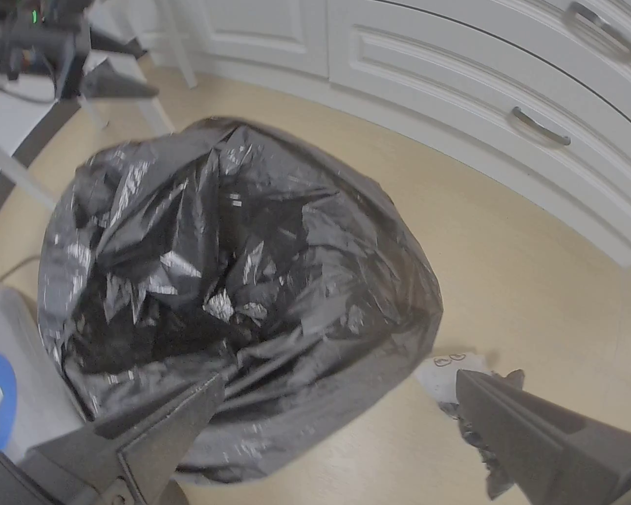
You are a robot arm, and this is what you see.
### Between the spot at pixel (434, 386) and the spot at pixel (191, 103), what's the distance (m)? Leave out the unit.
0.839

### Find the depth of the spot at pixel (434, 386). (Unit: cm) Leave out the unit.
28.7

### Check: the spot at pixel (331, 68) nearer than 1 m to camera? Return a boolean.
true

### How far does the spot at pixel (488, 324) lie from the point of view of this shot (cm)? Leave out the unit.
34.8

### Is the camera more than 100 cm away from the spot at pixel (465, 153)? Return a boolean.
false

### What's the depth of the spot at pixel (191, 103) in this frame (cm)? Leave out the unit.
61.0

